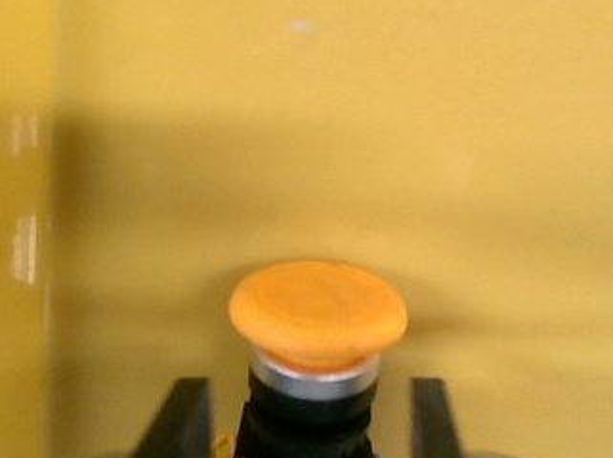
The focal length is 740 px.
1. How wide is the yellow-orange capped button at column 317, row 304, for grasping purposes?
Roughly 3.9 cm.
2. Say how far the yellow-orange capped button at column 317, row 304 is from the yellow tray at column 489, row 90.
Roughly 6.3 cm.
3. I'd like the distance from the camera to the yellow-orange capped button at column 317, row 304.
Roughly 16.1 cm.
